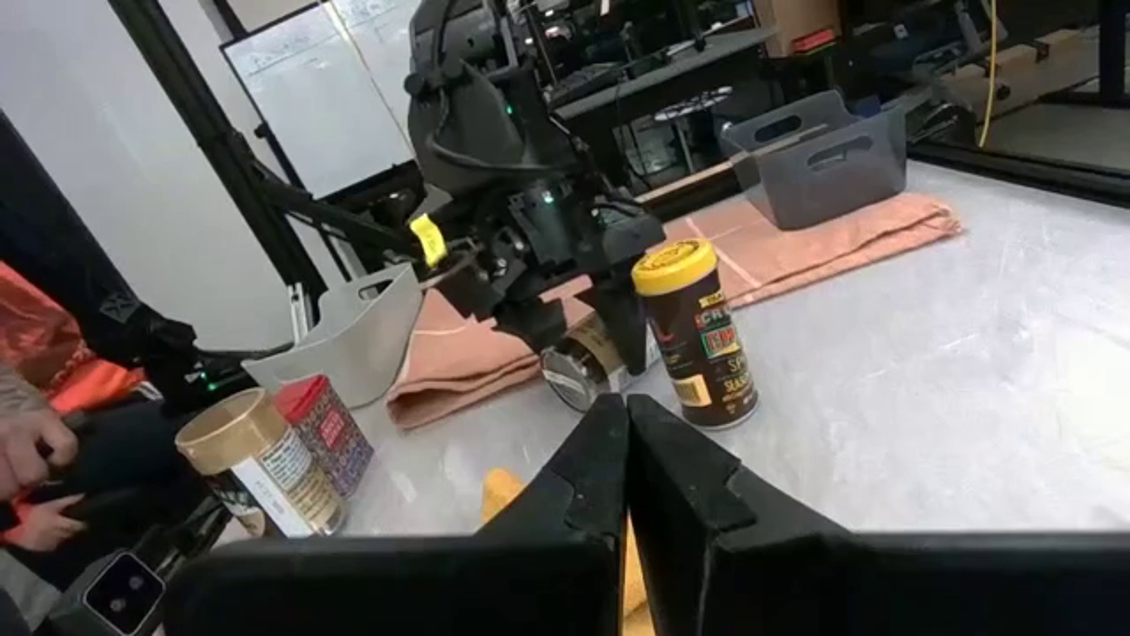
The yellow-capped jar measures 46 mm across.
The range from the camera to the yellow-capped jar is 332 mm.
The span of the yellow-capped jar along its longest direction is 118 mm.
